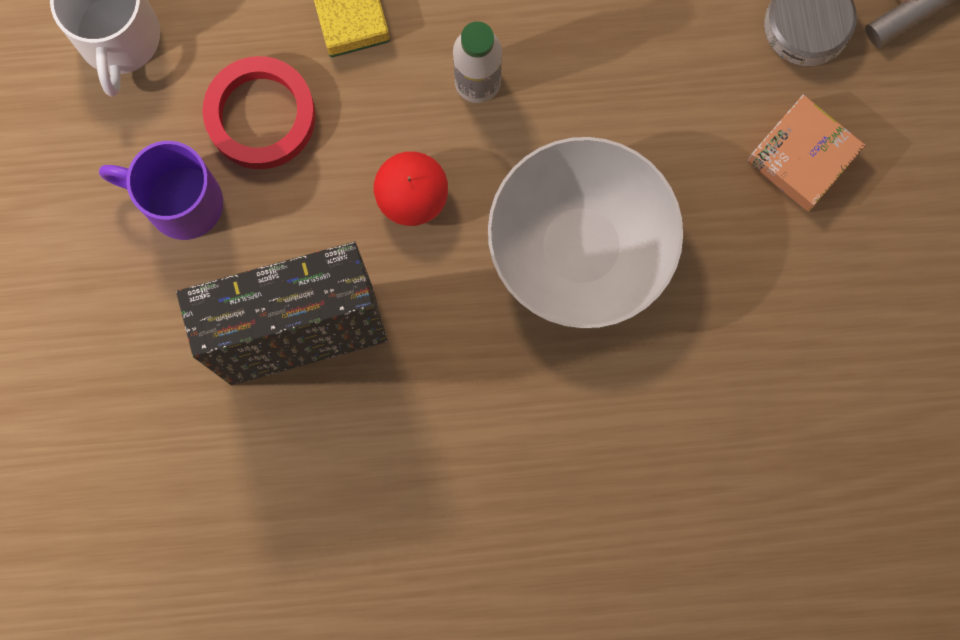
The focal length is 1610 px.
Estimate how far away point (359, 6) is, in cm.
156.1
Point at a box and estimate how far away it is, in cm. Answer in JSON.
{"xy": [283, 315], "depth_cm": 133.5}
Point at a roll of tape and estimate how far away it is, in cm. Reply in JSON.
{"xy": [246, 74], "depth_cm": 156.1}
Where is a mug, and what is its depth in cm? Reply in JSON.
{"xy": [104, 23], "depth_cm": 158.7}
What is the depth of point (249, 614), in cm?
150.2
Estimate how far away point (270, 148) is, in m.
1.55
